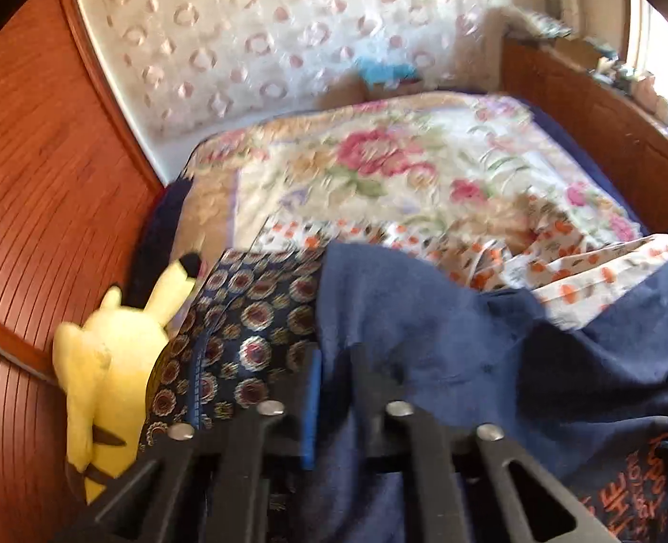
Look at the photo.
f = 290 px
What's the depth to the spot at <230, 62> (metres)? About 1.210m.
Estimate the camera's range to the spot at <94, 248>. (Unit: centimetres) About 49.2cm.
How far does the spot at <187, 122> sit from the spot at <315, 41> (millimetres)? About 866mm.
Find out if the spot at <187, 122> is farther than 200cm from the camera No.
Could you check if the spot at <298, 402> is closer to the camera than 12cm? Yes.
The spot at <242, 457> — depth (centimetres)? About 5.6cm.
